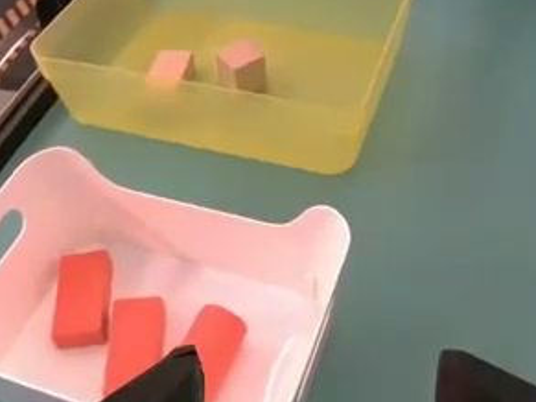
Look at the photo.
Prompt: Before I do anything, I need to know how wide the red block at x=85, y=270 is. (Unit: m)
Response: 0.035 meters.

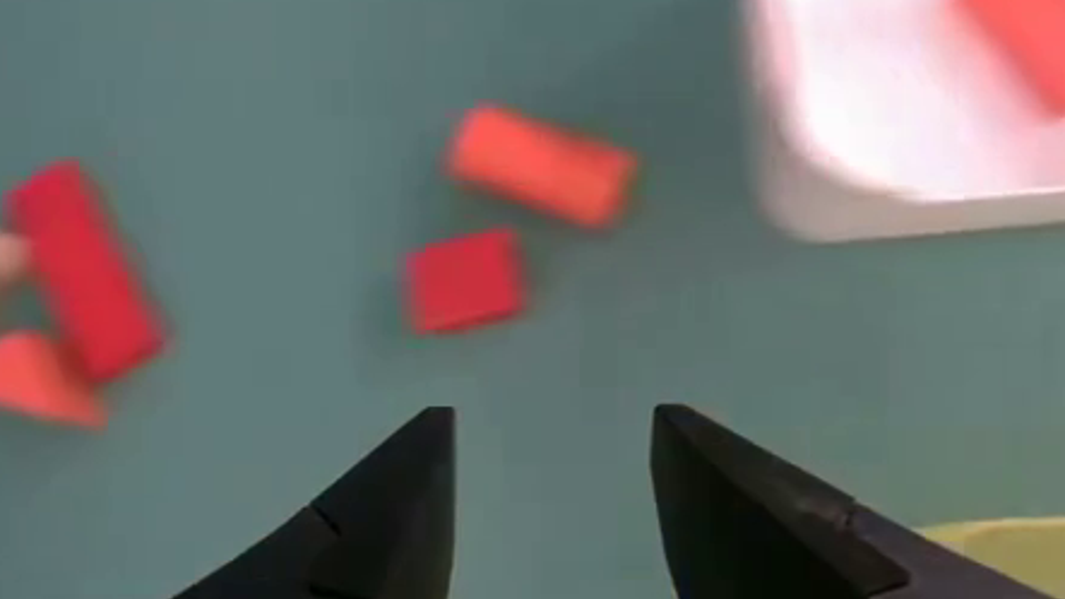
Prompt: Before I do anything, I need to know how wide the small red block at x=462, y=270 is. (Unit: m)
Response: 0.041 meters.

